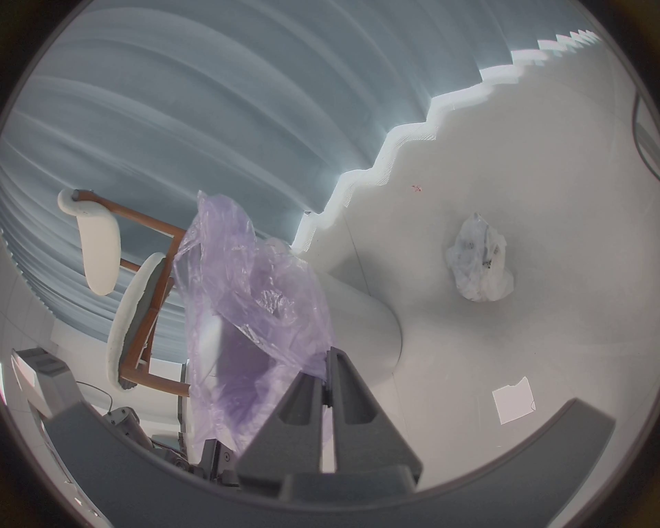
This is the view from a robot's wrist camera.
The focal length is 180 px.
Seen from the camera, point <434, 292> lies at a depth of 277mm.
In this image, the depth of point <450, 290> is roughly 258mm.
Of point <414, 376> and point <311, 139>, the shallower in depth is point <414, 376>.
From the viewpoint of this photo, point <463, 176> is 288mm away.
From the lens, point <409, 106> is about 364mm away.
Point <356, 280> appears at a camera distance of 419mm.
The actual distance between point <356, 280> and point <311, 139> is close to 409mm.
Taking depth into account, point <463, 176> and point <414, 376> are 386mm apart.
